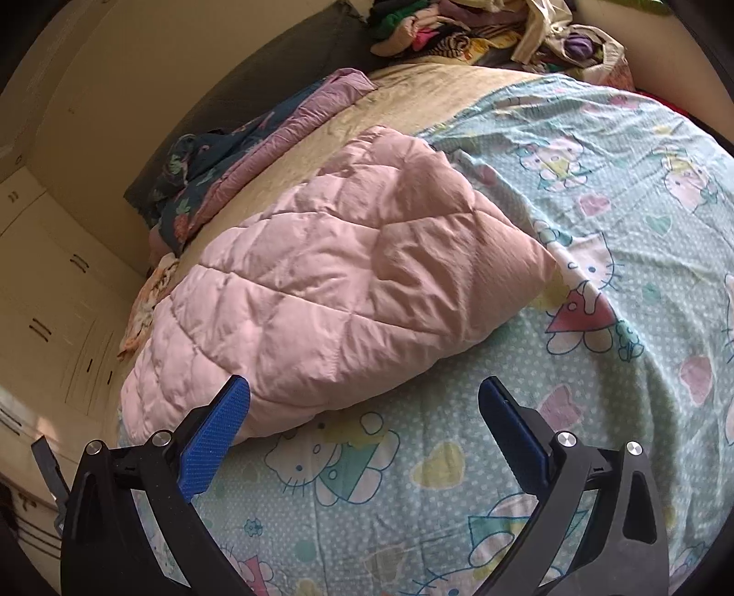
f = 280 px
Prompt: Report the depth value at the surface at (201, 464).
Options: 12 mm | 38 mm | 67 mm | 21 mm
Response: 67 mm

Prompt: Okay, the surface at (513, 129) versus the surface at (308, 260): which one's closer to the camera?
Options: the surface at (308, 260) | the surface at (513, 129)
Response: the surface at (308, 260)

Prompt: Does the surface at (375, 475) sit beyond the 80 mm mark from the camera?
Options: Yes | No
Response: Yes

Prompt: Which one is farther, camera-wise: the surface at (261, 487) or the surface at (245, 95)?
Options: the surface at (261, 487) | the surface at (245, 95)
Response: the surface at (245, 95)

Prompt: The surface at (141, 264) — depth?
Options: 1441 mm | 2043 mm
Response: 2043 mm

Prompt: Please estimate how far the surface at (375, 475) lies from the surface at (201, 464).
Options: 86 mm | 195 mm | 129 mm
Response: 129 mm

